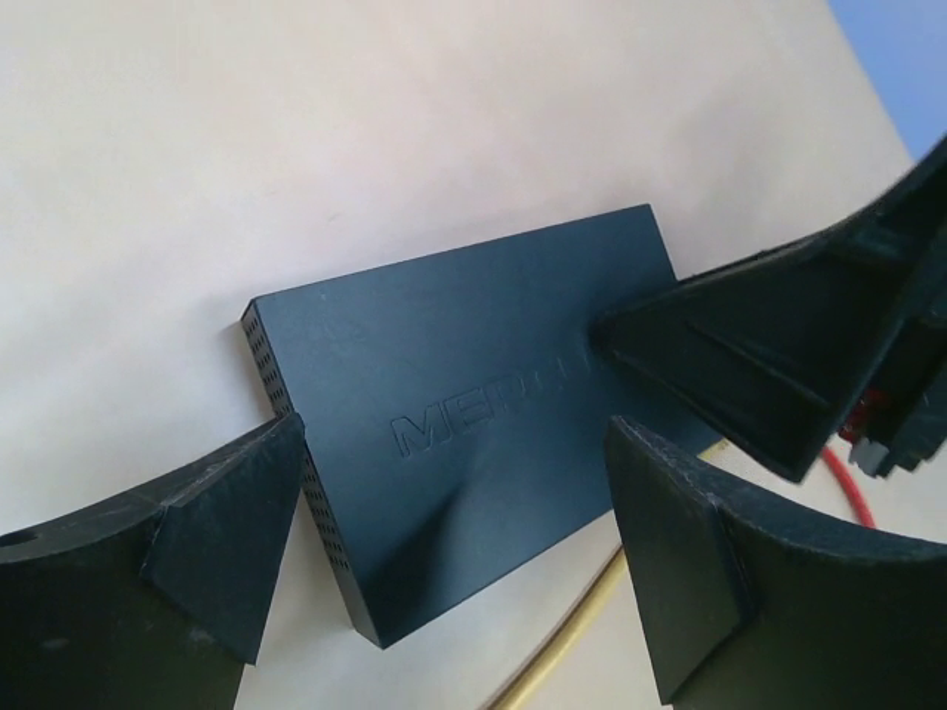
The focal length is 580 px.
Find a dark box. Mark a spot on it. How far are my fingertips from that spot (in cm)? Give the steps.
Where the fingertips would meet: pixel (454, 426), depth ≈ 14.9 cm
Dark box: pixel (452, 392), depth ≈ 16.5 cm
Forward = object depth − fingertip depth = 16.5 − 14.9 = 1.6 cm
Right of the fingertips ≈ -0.1 cm
Down from the fingertips ≈ -0.8 cm
Distance = √(forward² + right² + down²) = √(1.6² + (-0.1)² + (-0.8)²) = 1.8 cm
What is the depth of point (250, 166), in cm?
17.3
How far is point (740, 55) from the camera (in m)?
0.32
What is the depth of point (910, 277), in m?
0.14
